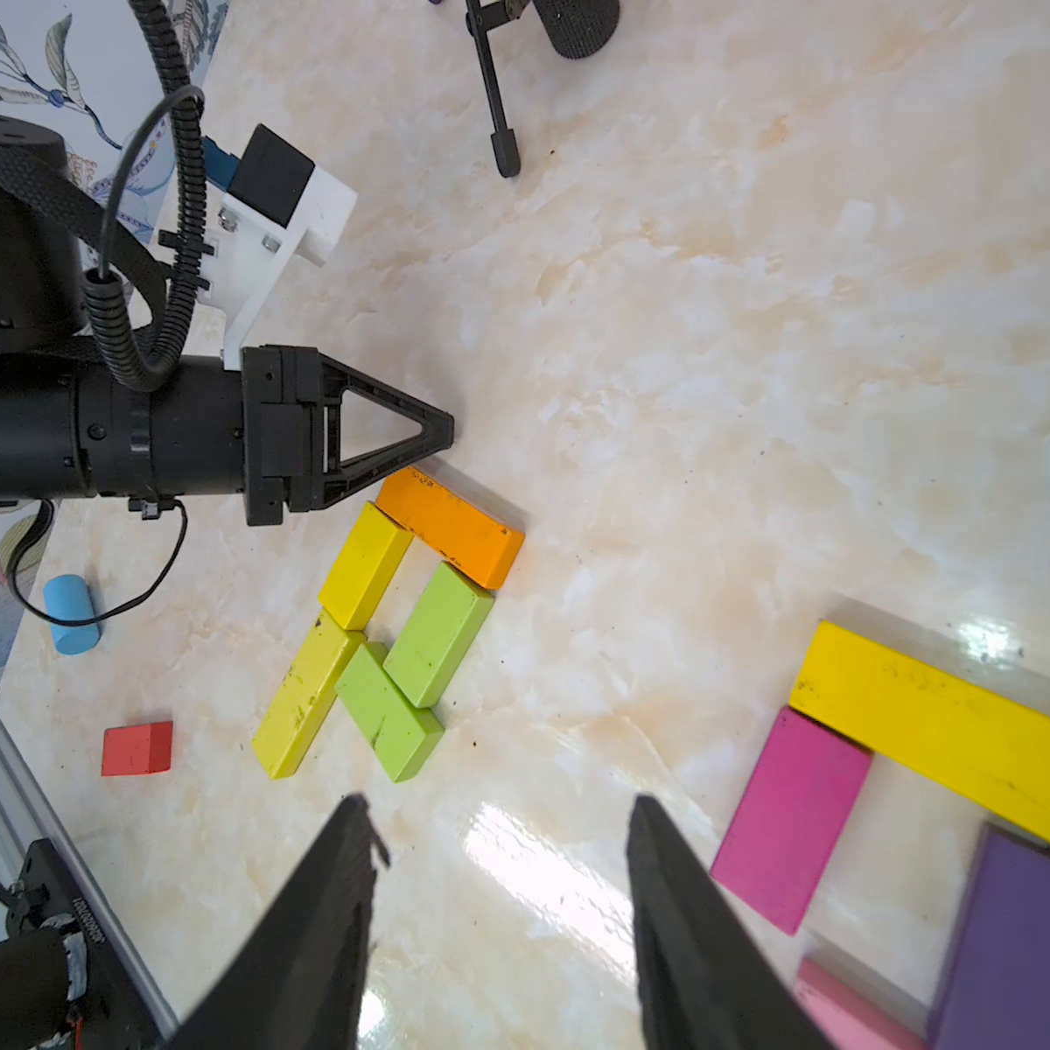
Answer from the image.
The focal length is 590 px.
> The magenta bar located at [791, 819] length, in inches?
2.4 inches.
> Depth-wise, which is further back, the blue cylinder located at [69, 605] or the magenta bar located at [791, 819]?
The blue cylinder.
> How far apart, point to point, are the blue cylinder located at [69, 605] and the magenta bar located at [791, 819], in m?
0.531 meters.
